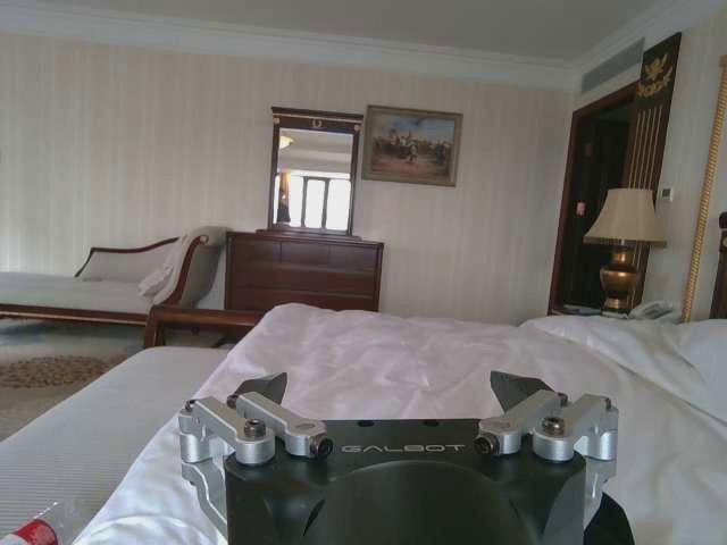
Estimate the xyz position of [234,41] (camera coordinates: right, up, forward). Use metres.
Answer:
(-1.045, 1.898, 3.542)

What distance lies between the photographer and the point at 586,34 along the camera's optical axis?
10.606 feet

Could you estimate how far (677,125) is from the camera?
257.1 cm

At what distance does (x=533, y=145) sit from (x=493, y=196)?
55.0 centimetres

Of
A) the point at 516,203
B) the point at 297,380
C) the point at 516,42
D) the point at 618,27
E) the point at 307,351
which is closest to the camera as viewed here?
the point at 297,380

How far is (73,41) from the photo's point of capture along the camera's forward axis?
11.357ft

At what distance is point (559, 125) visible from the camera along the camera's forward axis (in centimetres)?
380.6

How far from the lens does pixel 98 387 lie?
128.6cm

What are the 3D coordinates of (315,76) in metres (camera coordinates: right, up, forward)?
(-0.410, 1.647, 3.621)

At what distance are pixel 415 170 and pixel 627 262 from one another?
1.80 metres

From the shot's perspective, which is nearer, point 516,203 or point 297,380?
point 297,380

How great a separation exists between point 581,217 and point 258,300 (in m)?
2.70

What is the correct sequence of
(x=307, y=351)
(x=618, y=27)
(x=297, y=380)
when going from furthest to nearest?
1. (x=618, y=27)
2. (x=307, y=351)
3. (x=297, y=380)

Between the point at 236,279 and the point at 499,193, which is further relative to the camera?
the point at 499,193

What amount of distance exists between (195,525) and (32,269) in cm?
405.0

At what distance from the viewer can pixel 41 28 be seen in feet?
11.27

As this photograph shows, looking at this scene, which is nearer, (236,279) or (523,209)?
(236,279)

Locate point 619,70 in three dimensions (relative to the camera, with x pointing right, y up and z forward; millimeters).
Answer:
(1814, 1489, 3168)

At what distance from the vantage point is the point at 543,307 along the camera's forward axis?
3.97 m

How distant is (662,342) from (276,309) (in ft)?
4.30

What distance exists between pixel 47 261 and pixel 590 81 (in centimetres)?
461.5

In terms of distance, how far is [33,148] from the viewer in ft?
11.56

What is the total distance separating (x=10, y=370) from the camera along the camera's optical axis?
2520mm
